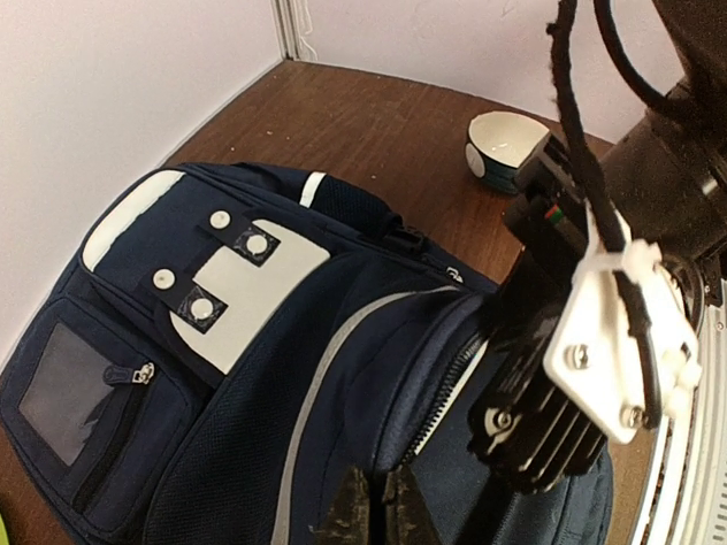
- Is the spot at <615, 244> nearer to the point the photo was taken from than the spot at <688, 424>?
(A) No (B) Yes
- B
- Depth of the spot at <204, 186> from the viewer?
(A) 28.5 centimetres (B) 10.2 centimetres (C) 6.1 centimetres (D) 17.0 centimetres
- A
- quick q: the spot at <108, 105> farther from cam than the spot at <162, 184>?
(A) Yes (B) No
- A
- Tell me the distance from the viewpoint to the spot at <645, 337>.
(A) 17.7 centimetres (B) 9.0 centimetres
- B
- Compute the depth of the spot at <629, 230> in camera coordinates.
(A) 11.7 centimetres (B) 17.2 centimetres
- A
